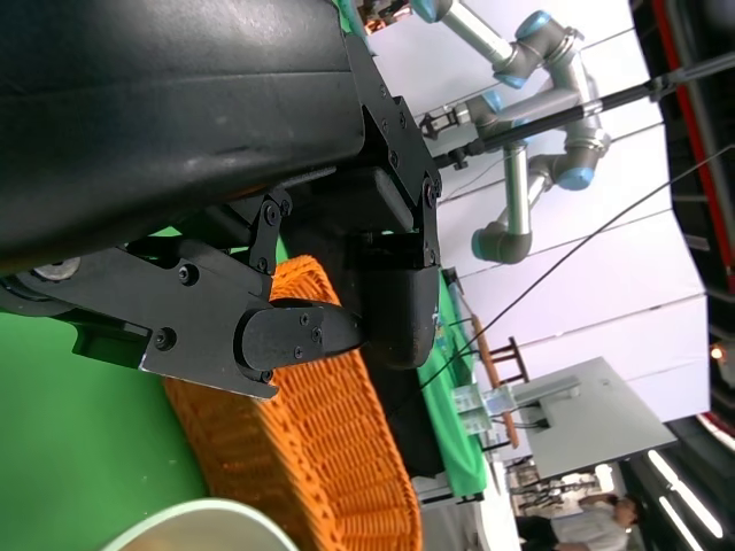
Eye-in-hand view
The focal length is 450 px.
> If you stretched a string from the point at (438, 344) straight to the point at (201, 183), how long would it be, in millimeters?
about 889 mm
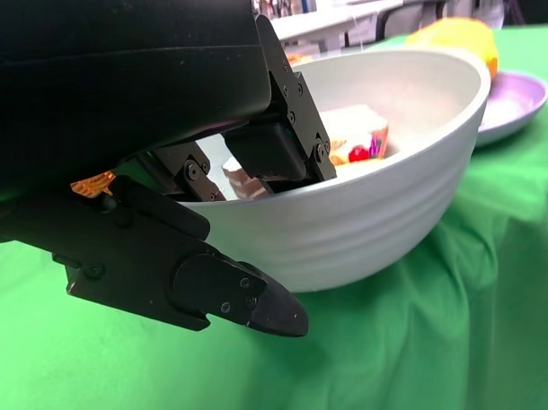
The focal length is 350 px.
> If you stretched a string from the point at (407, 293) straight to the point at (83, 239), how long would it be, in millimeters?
about 160 mm
